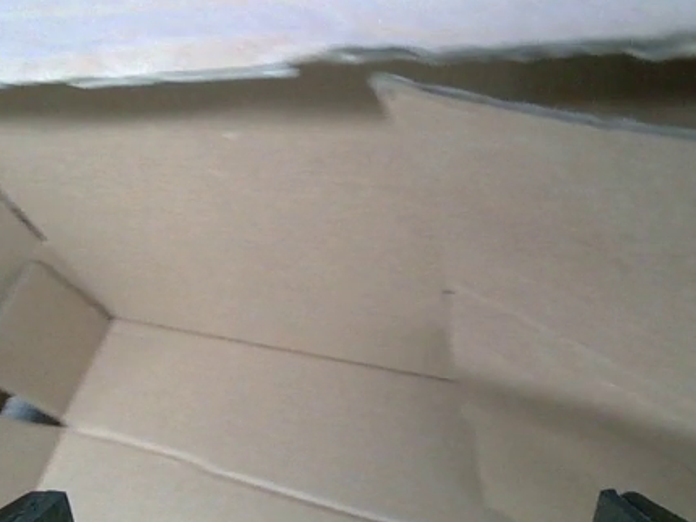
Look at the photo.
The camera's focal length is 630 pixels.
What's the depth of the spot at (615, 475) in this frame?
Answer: 144mm.
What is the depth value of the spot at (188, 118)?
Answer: 176mm.
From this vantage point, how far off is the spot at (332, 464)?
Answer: 247mm.
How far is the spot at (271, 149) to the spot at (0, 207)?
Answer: 144mm.
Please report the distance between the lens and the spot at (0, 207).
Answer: 253mm.
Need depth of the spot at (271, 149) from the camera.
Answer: 175mm.
